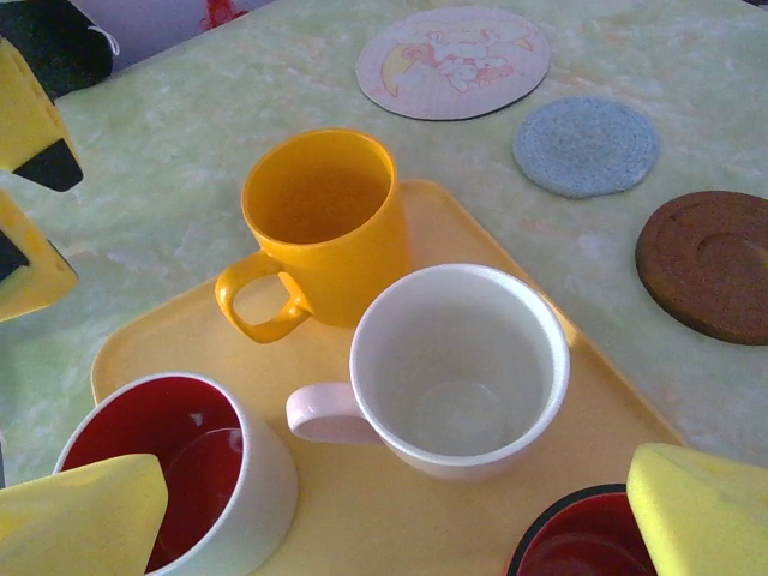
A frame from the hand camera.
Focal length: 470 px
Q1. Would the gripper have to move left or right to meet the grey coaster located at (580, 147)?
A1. right

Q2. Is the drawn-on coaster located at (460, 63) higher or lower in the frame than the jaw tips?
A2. higher

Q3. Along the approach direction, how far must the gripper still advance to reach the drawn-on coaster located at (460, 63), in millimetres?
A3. 416 millimetres

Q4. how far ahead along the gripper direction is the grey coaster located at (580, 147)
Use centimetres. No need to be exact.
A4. 30 centimetres

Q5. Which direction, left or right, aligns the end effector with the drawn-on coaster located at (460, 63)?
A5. right

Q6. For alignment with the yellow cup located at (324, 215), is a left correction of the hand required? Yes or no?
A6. yes

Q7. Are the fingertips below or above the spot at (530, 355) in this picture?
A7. below

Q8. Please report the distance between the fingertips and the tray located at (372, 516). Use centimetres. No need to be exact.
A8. 17 centimetres

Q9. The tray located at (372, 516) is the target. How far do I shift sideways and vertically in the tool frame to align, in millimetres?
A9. 10 millimetres to the left / 138 millimetres down

